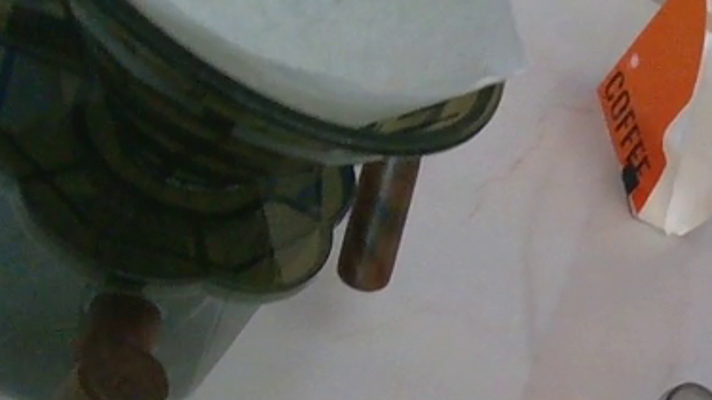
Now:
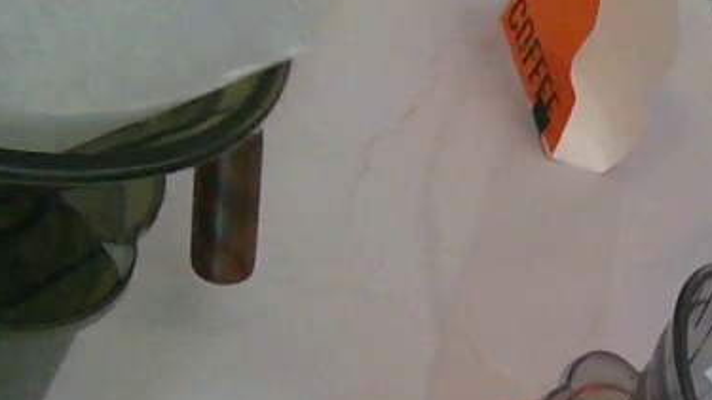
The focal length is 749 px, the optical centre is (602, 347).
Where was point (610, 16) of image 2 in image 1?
[704, 92]
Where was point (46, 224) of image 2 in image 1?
[267, 209]
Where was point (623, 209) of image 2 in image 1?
[698, 271]
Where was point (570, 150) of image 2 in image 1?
[654, 212]
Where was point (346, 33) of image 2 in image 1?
hidden
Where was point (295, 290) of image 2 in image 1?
[412, 309]
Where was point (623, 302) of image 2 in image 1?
[695, 356]
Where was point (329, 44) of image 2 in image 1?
hidden
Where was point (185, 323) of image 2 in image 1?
[320, 325]
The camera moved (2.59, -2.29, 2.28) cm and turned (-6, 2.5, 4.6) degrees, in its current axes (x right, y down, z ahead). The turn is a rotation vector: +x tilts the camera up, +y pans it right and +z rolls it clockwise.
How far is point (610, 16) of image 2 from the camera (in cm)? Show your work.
In image 1: (704, 92)
Lens distortion: small
Without the rotation = (704, 92) rotated by (6, -2.5, -4.6) degrees = (650, -4)
Shift in x = 650 − 610 = 40 px
Pixels from centre = 650 − 602 = 48 px
Depth = (focal length × move right − pixels from centre × move ahead) ÷ shift = (749 × 2.59 − 48 × 2.28) ÷ 40 = (1939.91 − 109.44) ÷ 40 = 1830.47 ÷ 40 = 45.8 cm
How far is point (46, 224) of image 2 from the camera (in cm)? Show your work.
In image 1: (267, 209)
Lens distortion: too large to triangulate
Depth ≈ 17.5 cm
